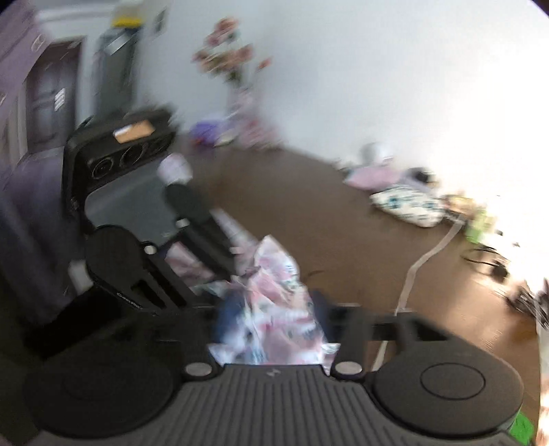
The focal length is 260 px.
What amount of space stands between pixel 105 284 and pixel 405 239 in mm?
495

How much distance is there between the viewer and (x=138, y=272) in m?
0.159

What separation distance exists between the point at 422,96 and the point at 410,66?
0.113 m

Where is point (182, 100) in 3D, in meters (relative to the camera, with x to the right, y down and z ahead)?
(-0.734, -1.075, 1.746)

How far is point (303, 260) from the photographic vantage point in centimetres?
35.9

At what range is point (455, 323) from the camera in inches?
10.76

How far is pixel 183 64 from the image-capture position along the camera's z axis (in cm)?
163.7

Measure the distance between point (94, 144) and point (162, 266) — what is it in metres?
0.099

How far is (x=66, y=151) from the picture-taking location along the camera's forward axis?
0.111 m

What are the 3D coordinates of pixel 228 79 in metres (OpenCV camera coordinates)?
(-0.229, -0.765, 1.078)

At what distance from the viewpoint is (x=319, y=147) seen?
0.972 metres

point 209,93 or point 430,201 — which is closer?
point 430,201

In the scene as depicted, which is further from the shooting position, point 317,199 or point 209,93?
point 209,93

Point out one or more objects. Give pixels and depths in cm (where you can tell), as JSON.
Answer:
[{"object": "flower vase", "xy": [241, 100], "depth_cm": 108.4}, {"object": "white cable", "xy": [416, 267]}, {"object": "folded white patterned cloth", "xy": [408, 203], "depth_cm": 52.5}]

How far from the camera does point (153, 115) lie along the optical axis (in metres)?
0.162

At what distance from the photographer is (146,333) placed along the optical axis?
0.227 feet

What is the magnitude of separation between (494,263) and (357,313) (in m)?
0.594

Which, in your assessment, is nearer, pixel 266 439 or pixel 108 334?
pixel 266 439
